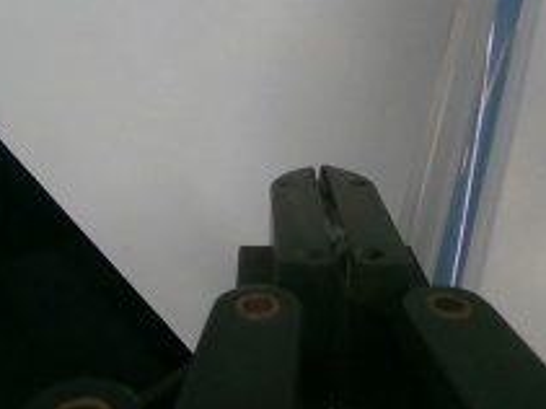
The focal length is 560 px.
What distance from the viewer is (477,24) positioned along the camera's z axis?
0.562 ft

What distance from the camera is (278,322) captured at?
7.2 centimetres

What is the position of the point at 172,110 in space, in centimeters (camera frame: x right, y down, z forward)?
(-3.2, -3.0, 17.5)

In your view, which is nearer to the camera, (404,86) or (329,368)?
(329,368)

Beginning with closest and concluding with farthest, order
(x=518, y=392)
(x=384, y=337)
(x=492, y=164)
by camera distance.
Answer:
(x=518, y=392), (x=384, y=337), (x=492, y=164)

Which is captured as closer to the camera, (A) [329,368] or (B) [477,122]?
(A) [329,368]

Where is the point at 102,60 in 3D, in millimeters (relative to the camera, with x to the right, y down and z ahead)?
(-55, -46, 179)

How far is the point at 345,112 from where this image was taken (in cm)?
17.0

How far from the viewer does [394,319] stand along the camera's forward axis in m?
0.079

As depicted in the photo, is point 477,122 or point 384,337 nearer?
point 384,337

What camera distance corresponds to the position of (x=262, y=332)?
0.070 m

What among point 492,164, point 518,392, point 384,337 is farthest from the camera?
point 492,164

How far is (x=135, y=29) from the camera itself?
180 mm

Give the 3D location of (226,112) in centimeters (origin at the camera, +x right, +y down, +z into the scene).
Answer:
(-1.4, -2.9, 17.3)

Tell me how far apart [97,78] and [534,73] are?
0.443ft

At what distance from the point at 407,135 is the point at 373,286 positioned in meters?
0.095

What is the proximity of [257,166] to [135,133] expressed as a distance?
4.0 centimetres

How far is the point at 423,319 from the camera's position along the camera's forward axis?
72 millimetres

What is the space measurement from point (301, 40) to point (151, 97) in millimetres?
50

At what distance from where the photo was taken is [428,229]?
6.36 inches

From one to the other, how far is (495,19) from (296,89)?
0.065m

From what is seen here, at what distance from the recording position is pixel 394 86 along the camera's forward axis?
170 millimetres

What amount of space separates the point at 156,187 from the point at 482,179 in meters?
0.096
